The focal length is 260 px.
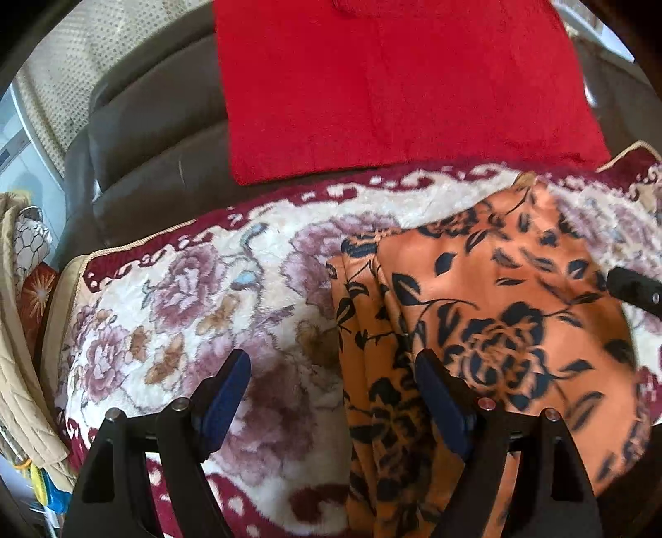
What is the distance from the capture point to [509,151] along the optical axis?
1.059ft

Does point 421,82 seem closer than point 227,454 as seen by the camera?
No

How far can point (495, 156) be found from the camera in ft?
1.091

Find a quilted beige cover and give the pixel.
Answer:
(15, 338)

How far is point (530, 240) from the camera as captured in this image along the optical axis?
6.21 inches

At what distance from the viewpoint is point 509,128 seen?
1.003 ft

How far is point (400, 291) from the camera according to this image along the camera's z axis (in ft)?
0.534

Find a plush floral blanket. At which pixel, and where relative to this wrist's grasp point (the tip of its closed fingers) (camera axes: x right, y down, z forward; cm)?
[198,297], offset (-15.3, -2.2, 13.8)

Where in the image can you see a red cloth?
[393, 87]

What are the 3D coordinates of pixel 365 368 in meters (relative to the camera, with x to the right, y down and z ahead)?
(0.021, 0.049, 0.145)

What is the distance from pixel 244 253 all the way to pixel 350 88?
12.30 inches

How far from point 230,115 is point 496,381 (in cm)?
47.7

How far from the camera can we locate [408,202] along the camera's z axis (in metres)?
0.277

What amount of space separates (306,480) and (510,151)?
537 mm

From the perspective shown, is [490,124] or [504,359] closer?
[504,359]

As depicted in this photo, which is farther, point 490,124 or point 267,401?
point 490,124

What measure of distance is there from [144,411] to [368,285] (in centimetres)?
26.3

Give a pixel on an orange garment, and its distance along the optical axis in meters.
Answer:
[487,306], 0.134 meters

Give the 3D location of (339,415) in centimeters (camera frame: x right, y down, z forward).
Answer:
(0.7, 9.2, 16.5)

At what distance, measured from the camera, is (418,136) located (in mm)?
344

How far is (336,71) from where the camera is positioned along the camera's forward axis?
0.309 m
